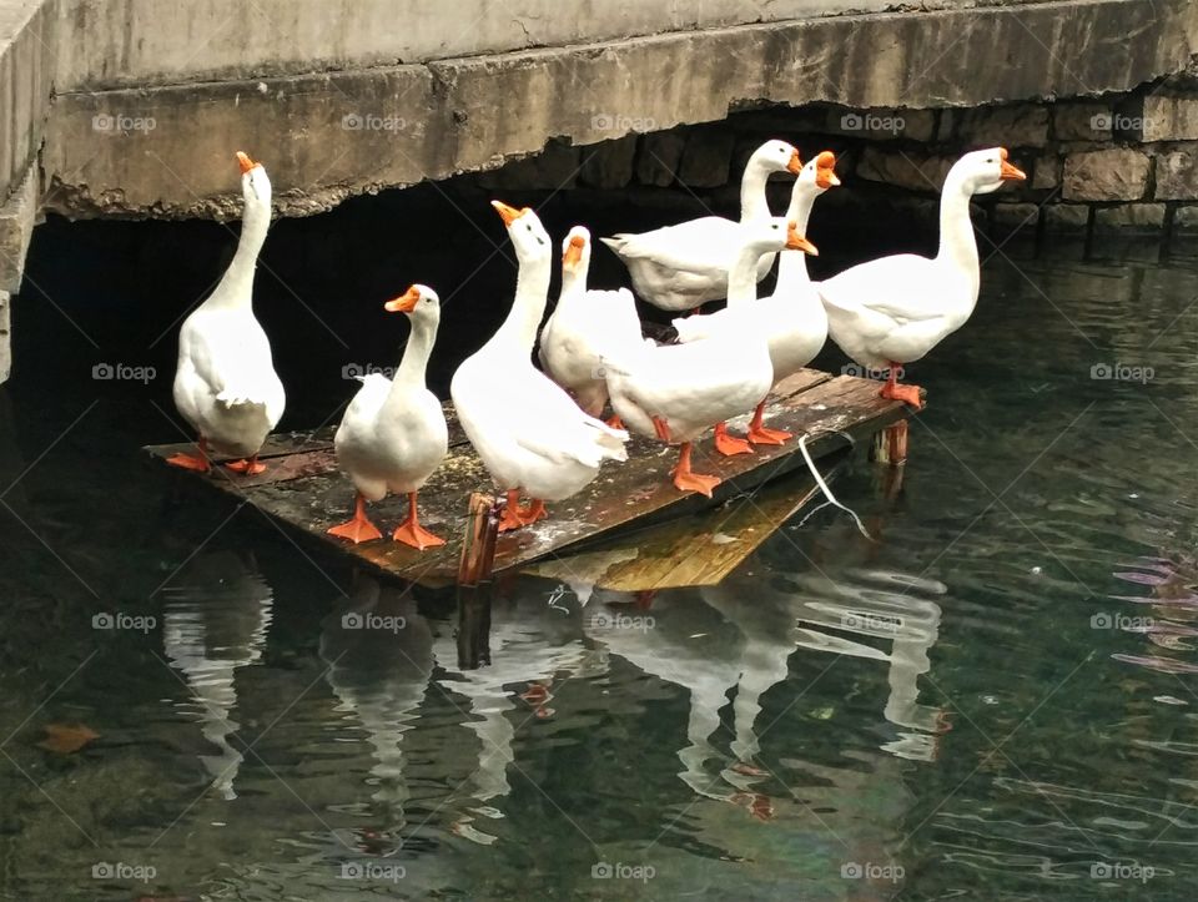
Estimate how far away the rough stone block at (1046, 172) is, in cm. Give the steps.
Edge pixels: (1046, 154), (1046, 190)
Physical size ≈ 27.0 cm
Size in pixels = 190 − 154 = 36 px
Focal length ≈ 1770 px
Distance = focal length × physical size / size in pixels = 1770 × 27.0 / 36 = 1327.5 cm
